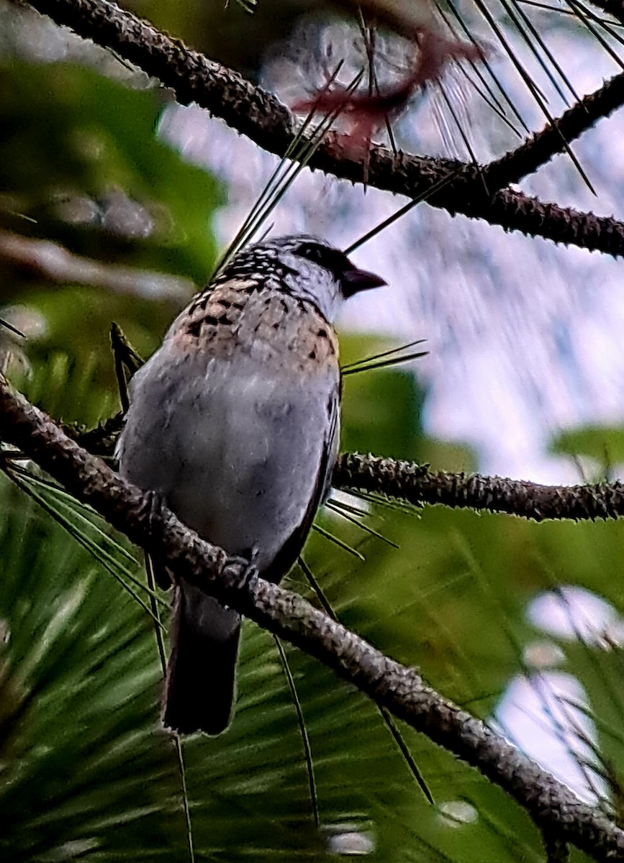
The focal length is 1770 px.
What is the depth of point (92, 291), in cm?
61.1
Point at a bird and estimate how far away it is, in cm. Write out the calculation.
Pixel: (242, 437)
Edge pixels: (180, 731), (283, 237)
Size in pixels = √((283 - 180)² + (731 - 237)²) = 505 px
Real size ≈ 14.0 cm
Depth = focal length × real size / size in pixels = 1770 × 14.0 / 505 = 49.1 cm
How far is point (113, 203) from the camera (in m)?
0.643
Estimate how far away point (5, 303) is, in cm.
60.1
